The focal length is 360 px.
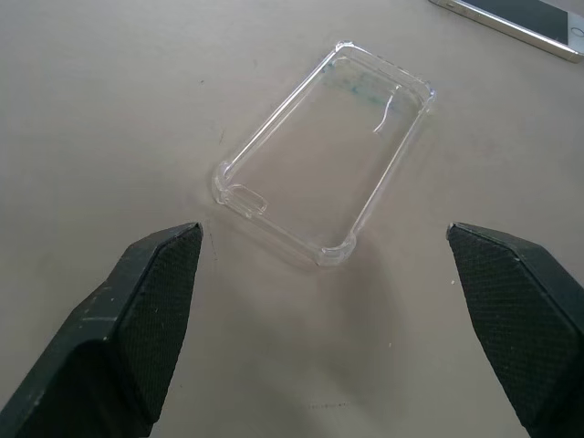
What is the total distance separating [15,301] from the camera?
0.102 meters

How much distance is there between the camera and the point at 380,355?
116 mm

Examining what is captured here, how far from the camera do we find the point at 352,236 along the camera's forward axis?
0.138m

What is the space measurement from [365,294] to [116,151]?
0.107 metres

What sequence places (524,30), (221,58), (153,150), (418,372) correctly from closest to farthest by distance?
(418,372), (153,150), (221,58), (524,30)

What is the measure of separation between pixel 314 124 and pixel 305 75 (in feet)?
0.110

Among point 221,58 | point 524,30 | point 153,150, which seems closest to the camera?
point 153,150

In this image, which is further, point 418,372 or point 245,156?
point 245,156

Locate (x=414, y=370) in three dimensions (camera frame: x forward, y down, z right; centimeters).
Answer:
(11.3, 4.8, 3.9)

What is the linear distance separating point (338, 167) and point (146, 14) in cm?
12.7

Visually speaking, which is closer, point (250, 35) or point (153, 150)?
point (153, 150)

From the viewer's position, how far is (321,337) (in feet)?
0.382

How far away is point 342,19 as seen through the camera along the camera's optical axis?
21.4 cm

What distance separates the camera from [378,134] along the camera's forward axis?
170mm

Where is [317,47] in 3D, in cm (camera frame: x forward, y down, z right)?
(19.4, -9.4, 1.3)

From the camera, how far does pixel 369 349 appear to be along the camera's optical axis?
11.6cm

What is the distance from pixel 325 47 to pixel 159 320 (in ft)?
0.576

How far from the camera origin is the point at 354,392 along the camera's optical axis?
109 mm

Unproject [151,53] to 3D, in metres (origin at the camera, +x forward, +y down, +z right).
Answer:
(0.167, -0.079, -0.066)

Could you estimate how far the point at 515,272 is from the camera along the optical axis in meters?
0.070

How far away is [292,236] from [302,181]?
0.027 meters

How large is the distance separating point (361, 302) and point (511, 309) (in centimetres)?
5.8
